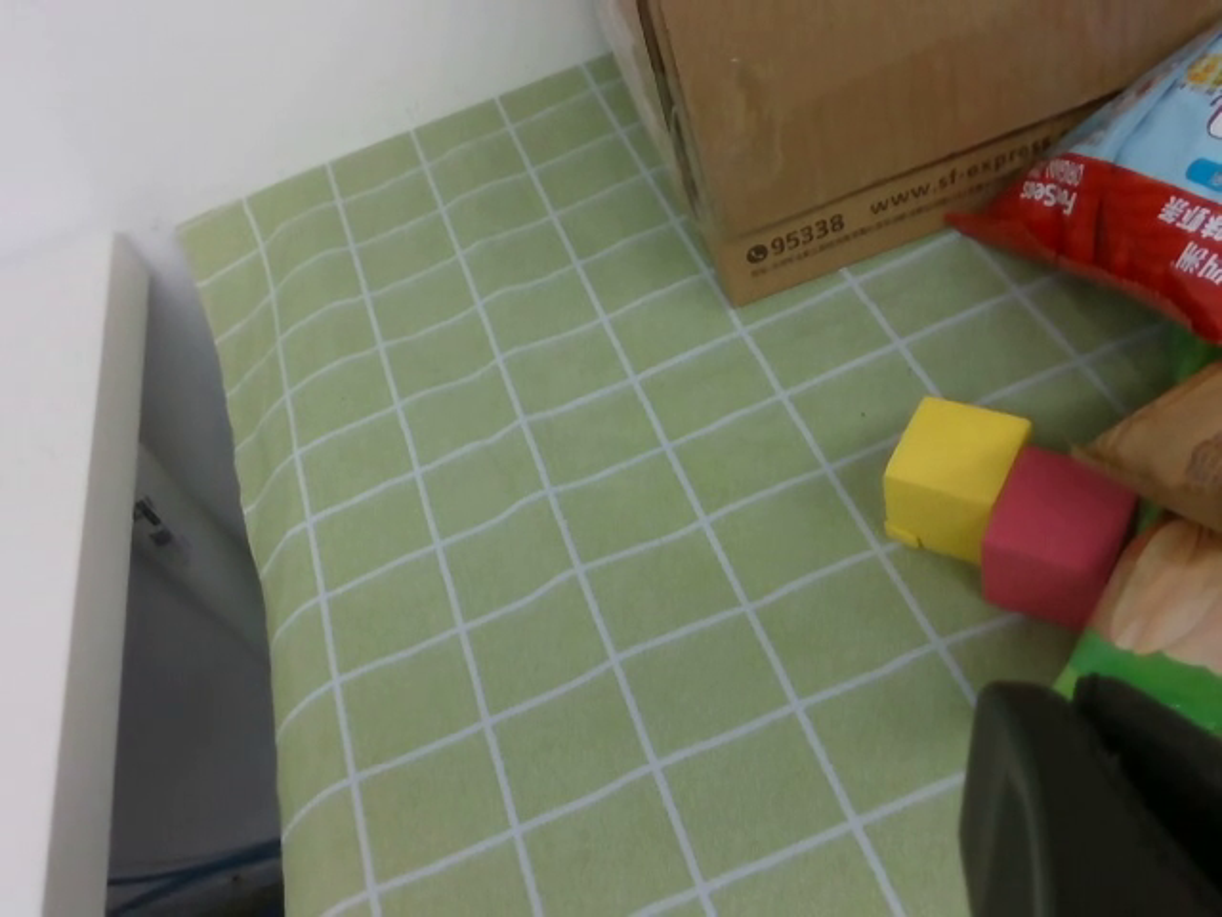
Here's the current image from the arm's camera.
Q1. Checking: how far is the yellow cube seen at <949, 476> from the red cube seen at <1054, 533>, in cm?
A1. Around 3.7cm.

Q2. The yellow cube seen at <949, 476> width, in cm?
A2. Around 3.5cm.

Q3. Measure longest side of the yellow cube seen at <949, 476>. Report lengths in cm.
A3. Around 5.0cm.

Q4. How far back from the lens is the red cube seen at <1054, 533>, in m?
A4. Around 0.339m.

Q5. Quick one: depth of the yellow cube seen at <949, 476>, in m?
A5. Around 0.361m.

